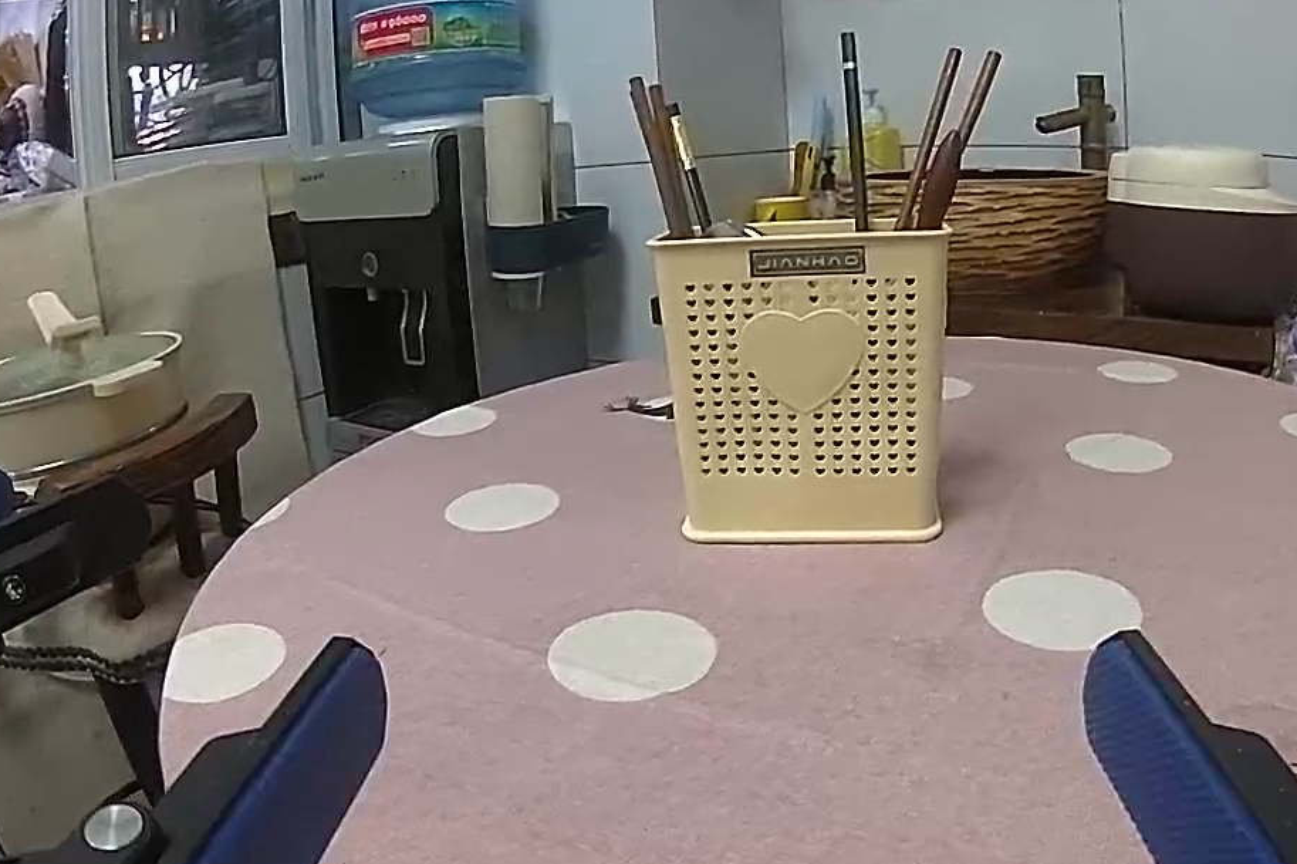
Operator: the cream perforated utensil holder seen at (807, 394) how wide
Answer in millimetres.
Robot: 130 millimetres.
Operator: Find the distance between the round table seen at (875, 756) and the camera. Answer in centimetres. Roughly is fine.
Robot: 28 centimetres.
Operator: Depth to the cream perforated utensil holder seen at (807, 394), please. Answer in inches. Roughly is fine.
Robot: 16 inches.
